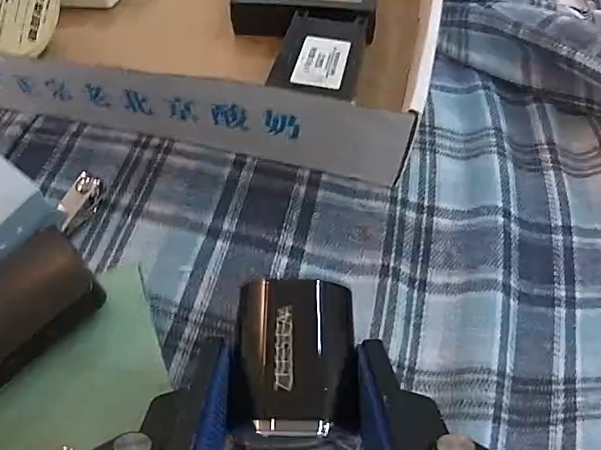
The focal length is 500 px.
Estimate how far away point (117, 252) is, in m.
0.165
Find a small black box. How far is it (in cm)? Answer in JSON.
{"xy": [321, 60], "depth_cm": 19.2}
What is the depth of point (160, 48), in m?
0.227
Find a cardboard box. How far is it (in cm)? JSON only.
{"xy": [201, 106], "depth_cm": 16.9}
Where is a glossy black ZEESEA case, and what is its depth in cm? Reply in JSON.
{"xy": [293, 356], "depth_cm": 10.9}
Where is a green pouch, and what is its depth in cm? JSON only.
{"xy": [79, 379], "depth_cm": 12.9}
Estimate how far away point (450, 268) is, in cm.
16.0
